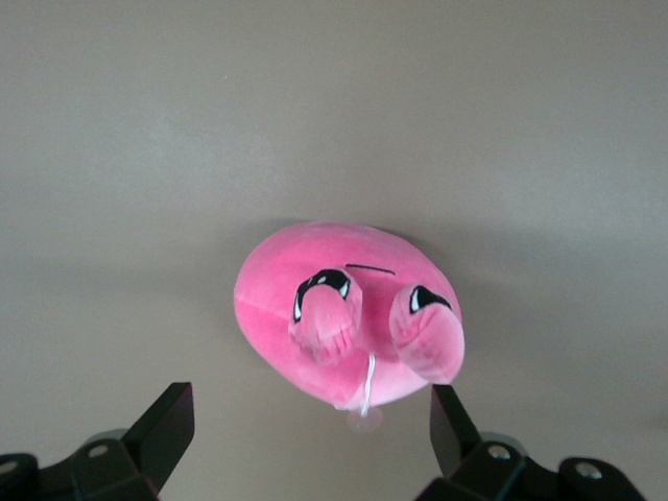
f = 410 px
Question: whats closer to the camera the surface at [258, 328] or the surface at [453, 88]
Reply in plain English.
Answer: The surface at [258, 328] is closer to the camera.

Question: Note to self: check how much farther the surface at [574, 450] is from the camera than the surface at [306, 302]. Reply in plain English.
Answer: The surface at [574, 450] is 20.2 centimetres farther back.

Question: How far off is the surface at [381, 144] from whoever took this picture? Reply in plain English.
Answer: Around 39.1 centimetres.

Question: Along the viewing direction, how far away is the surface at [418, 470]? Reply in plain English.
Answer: Looks like 43.9 centimetres.

